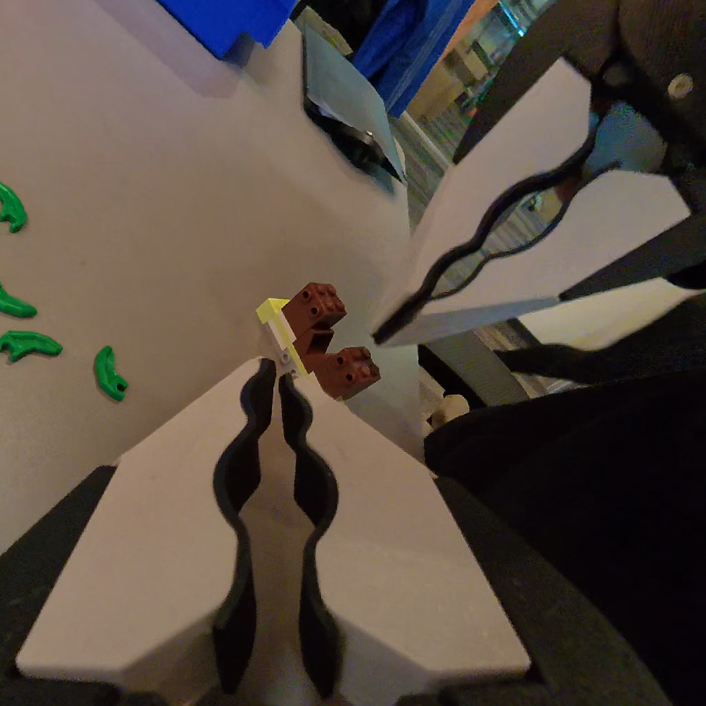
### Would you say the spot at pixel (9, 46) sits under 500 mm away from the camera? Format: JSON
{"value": true}

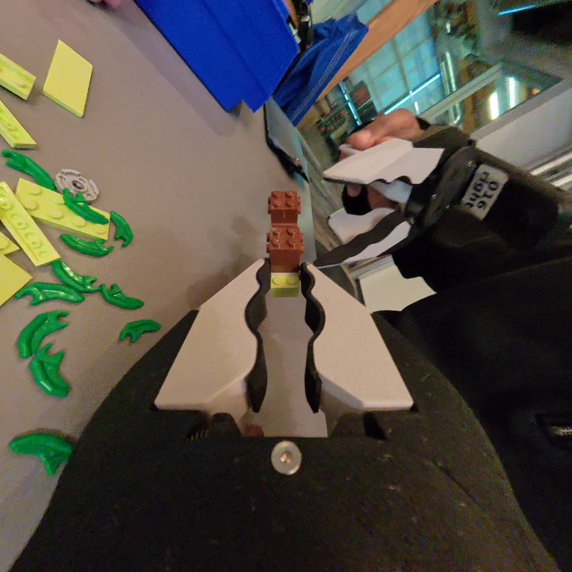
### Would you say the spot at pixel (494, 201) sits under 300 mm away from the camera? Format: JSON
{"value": true}

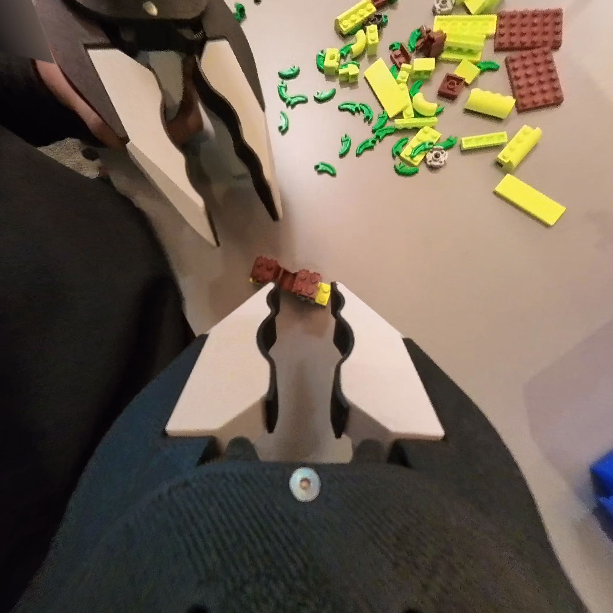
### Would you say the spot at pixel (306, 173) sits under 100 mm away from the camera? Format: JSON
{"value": false}

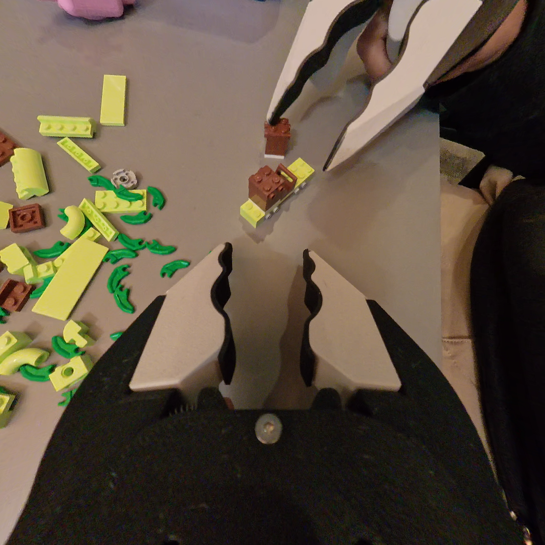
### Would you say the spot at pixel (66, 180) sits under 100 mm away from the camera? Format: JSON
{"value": false}

